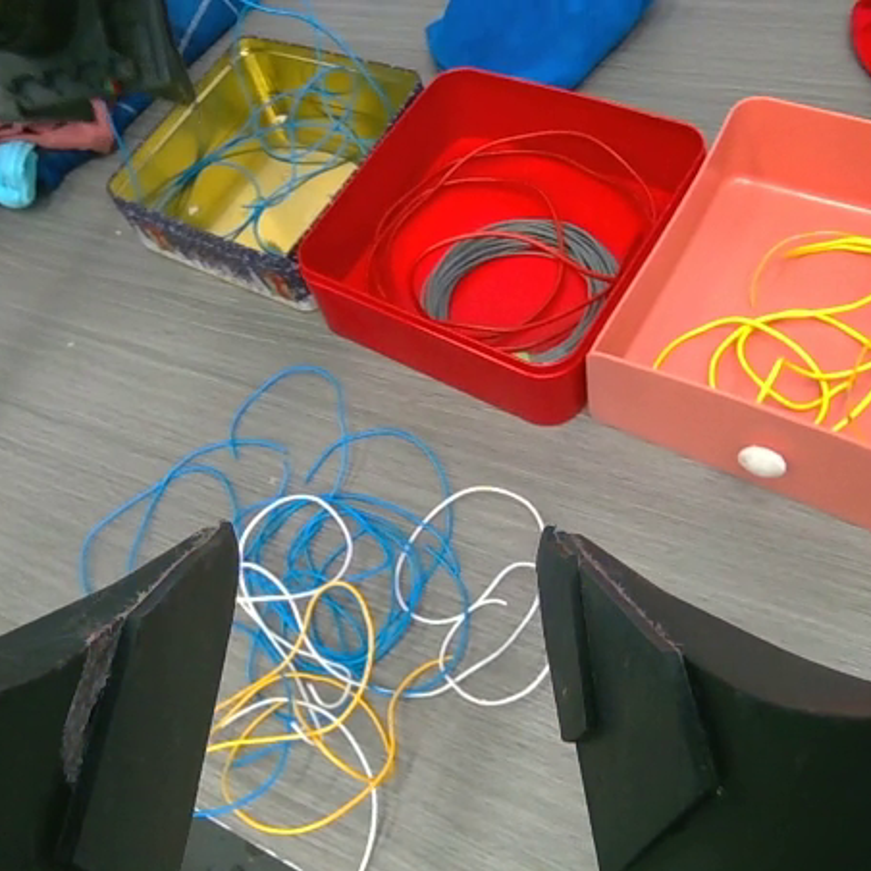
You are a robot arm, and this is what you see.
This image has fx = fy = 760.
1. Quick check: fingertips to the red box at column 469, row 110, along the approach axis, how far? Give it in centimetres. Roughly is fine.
Around 43 centimetres.
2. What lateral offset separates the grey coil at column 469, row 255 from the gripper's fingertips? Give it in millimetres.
Right by 44 millimetres.
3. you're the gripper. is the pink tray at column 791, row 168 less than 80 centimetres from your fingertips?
Yes.
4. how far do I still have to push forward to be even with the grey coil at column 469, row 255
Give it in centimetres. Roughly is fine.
Around 32 centimetres.
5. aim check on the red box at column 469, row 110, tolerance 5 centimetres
No.
